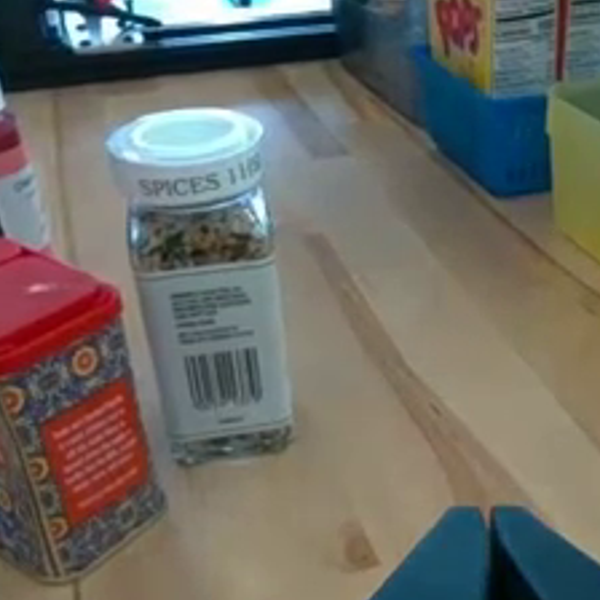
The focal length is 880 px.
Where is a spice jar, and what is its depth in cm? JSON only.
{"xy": [186, 154], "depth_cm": 23.9}
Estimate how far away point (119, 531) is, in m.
0.263
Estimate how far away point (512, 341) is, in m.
0.362
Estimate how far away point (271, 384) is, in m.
0.287
